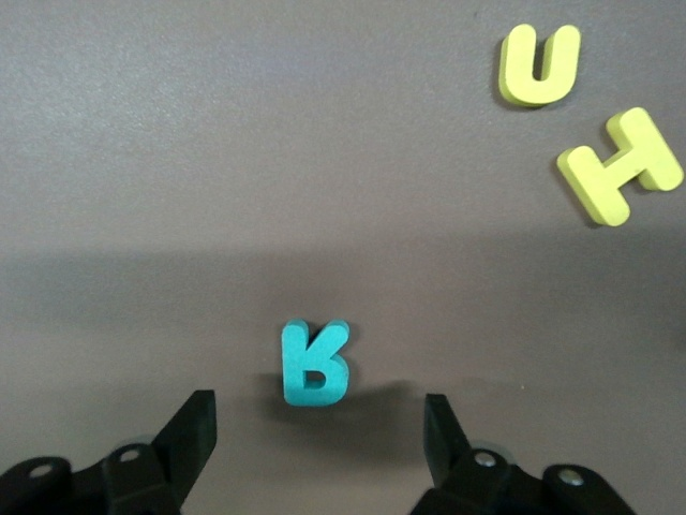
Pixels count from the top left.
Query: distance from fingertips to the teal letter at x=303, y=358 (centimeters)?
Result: 2.6 cm, roughly.
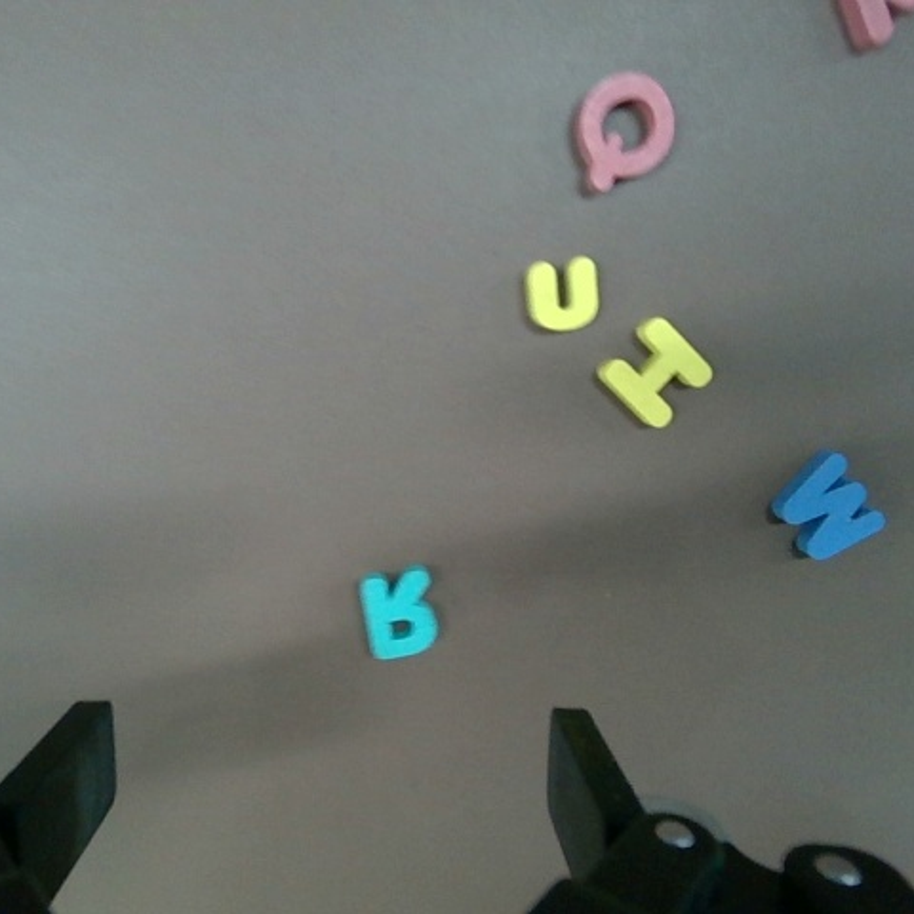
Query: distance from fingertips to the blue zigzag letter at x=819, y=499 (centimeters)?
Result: 22.0 cm, roughly.
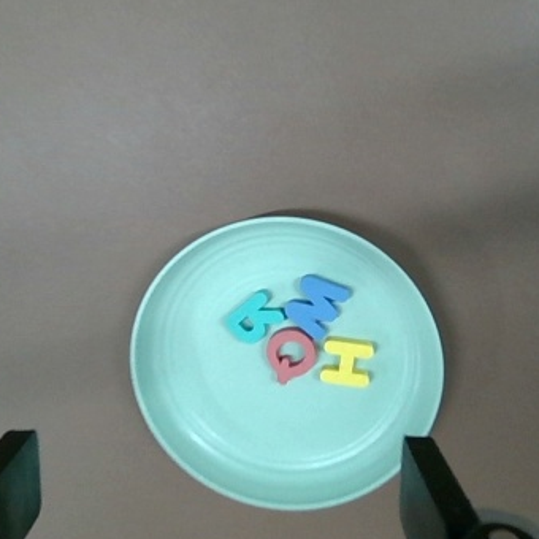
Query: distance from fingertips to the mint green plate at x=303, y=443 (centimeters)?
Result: 27.2 cm, roughly.
